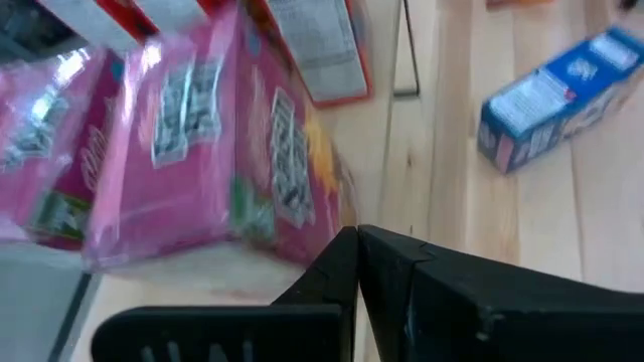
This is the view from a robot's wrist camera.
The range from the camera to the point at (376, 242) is 0.084 metres.
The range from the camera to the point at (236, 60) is 0.096 metres.
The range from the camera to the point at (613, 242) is 0.262 metres.
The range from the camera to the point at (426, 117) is 0.369 metres.
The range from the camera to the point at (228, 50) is 0.098 metres.
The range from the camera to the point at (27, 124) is 0.105 metres.
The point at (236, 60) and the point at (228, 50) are 0.005 metres apart.
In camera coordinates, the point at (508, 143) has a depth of 0.269 metres.
